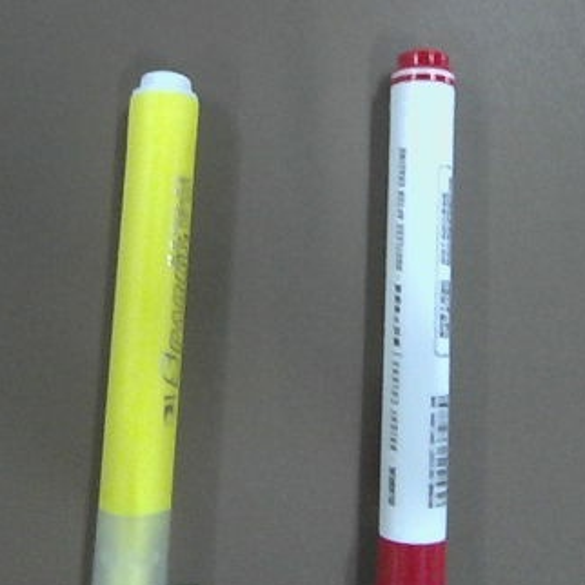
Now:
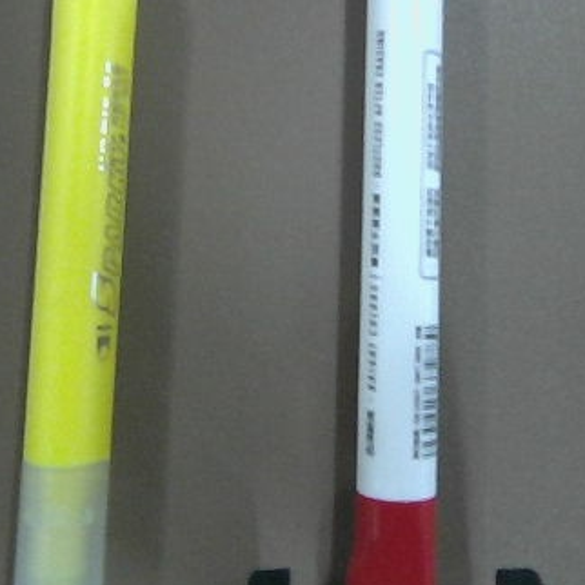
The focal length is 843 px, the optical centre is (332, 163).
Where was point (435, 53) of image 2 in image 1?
[447, 167]
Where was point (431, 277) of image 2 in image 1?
[443, 354]
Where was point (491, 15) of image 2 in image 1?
[492, 129]
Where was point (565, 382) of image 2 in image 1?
[553, 441]
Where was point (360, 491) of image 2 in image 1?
[383, 535]
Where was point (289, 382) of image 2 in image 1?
[323, 440]
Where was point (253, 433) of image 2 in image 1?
[292, 483]
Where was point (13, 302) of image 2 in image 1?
[93, 371]
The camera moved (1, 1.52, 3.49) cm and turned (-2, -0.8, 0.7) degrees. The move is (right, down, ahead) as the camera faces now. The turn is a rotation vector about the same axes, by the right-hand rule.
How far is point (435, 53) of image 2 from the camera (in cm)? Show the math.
Same point in image 1: (447, 167)
Lens distortion: small
Corrected for the turn = (447, 167) rotated by (2, 0.8, -0.7) degrees = (459, 136)
Disparity in y = 136 - 53 = 83 px
Pixels from centre = 136 - 163 = -27 px
Depth = (focal length × move down - pixels from centre × move ahead) / disparity = (843 × 1.52 - (-27) × 3.49) / 83 = (1281.36 - (-94.23)) / 83 = 1375.59 / 83 = 16.6 cm
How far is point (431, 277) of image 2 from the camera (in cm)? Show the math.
Same point in image 1: (443, 354)
Lens distortion: small
Corrected for the turn = (443, 354) rotated by (2, 0.8, -0.7) degrees = (456, 322)
Disparity in y = 322 - 277 = 45 px
Pixels from centre = 322 - 163 = 159 px
Depth = (focal length × move down - pixels from centre × move ahead) / disparity = (843 × 1.52 - 159 × 3.49) / 45 = (1281.36 - 554.91) / 45 = 726.45 / 45 = 16.1 cm
